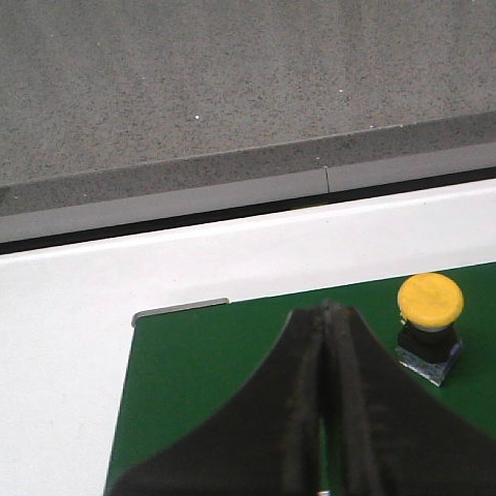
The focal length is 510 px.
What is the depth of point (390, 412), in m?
0.07
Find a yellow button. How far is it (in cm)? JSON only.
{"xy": [430, 300], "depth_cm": 28.8}
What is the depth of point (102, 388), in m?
0.45
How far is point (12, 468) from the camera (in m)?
0.41
